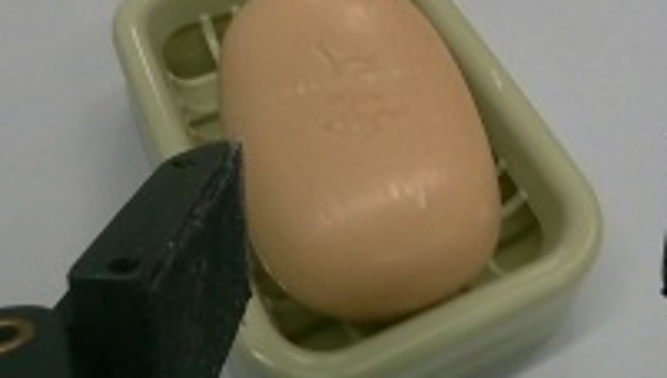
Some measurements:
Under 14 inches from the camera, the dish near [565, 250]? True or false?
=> true
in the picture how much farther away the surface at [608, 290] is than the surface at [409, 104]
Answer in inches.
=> 0.9 inches
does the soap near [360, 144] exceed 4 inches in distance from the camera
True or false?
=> true
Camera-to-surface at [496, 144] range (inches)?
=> 6.9 inches
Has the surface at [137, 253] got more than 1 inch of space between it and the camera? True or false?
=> true
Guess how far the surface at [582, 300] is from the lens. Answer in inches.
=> 7.0 inches
